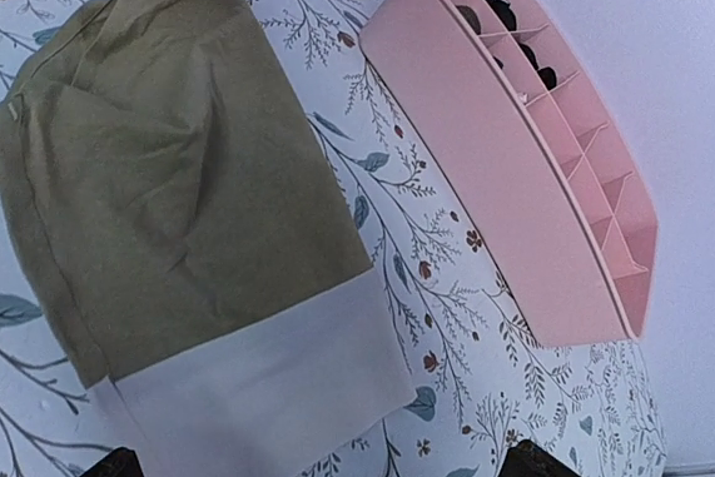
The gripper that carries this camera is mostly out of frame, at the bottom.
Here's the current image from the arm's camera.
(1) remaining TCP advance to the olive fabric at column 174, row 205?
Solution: 104 mm
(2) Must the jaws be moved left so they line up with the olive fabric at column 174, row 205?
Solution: Yes
